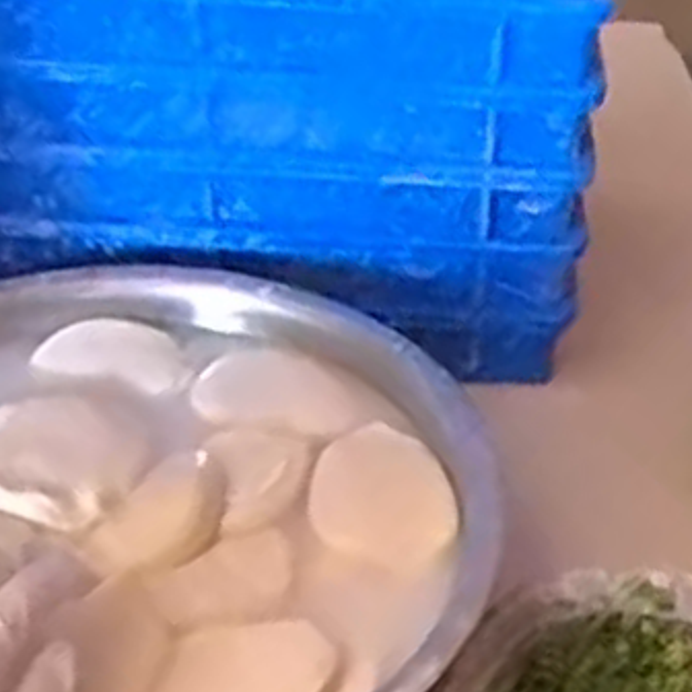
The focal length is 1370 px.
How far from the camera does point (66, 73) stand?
2.631 ft

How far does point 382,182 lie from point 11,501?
288 millimetres

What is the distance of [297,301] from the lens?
812mm

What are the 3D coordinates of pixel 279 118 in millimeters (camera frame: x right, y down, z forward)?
(-38, -133, 816)

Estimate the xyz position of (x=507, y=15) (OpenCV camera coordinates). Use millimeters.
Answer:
(90, -184, 756)

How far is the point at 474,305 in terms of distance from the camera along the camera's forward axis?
0.876 metres

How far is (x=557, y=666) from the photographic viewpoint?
2.280 ft

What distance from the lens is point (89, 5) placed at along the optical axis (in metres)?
0.786

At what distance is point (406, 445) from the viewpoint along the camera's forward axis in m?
0.740

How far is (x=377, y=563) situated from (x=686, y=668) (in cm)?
16.3

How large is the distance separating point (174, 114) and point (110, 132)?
3.7cm

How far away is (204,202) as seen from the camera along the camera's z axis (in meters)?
0.845

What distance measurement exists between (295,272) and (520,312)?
5.70 inches

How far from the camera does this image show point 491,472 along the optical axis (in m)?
0.697

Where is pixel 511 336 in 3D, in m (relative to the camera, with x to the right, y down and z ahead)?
(0.108, -0.006, 0.885)

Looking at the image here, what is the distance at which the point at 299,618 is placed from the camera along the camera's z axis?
0.641 metres
